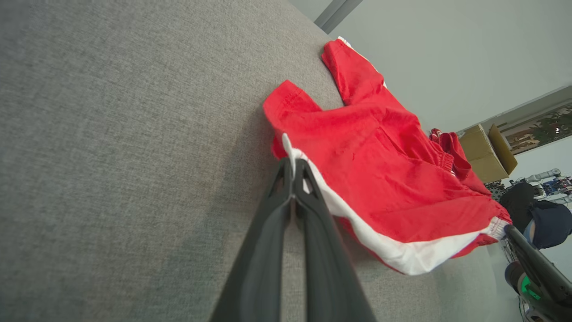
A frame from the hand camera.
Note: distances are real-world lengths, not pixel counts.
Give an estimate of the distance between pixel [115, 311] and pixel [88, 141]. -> ~74 mm
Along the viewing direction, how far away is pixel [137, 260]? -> ~94 mm
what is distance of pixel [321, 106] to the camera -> ~223 mm
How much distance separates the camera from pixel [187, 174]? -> ~118 mm
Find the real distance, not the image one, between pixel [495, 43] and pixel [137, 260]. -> ~971 mm
